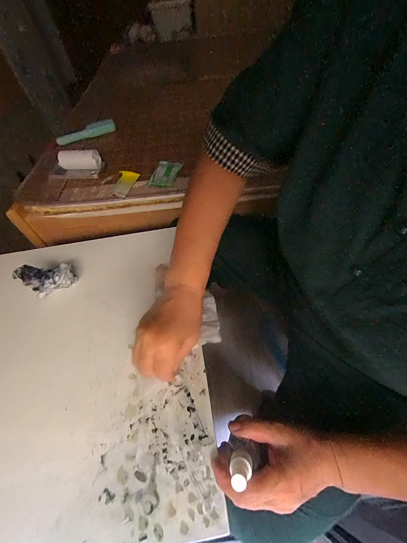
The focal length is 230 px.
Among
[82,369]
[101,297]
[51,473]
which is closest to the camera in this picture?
[51,473]

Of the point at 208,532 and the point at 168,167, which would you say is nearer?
the point at 208,532

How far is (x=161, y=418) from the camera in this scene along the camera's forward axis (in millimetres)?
284

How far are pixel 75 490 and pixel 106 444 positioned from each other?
4.8 cm

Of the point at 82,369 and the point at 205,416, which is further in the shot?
the point at 82,369

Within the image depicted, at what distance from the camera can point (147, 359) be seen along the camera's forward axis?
26.7 cm

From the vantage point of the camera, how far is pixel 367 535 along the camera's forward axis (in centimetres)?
32.9

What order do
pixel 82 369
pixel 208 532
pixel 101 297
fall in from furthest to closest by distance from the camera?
pixel 101 297, pixel 82 369, pixel 208 532

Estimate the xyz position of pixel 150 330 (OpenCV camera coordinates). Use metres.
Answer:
(-0.060, 0.067, 0.263)

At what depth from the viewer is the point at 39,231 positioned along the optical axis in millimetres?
605

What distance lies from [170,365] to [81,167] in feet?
1.93

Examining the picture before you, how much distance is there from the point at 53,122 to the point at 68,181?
139 mm

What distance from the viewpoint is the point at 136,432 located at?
278 mm

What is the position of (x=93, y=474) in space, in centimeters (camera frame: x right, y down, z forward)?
(-12.3, 22.7, 25.8)

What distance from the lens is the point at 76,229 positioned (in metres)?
0.61

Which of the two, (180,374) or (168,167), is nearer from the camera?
(180,374)

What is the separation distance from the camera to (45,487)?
0.847ft

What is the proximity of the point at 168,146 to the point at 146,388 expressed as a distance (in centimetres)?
62.7

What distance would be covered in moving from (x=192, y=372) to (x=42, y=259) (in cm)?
35.7

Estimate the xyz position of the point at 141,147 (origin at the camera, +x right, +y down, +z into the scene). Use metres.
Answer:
(-0.173, -0.344, 0.641)

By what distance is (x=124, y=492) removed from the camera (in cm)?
24.8

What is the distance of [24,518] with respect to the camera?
246 millimetres

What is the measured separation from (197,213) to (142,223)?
35.4 cm
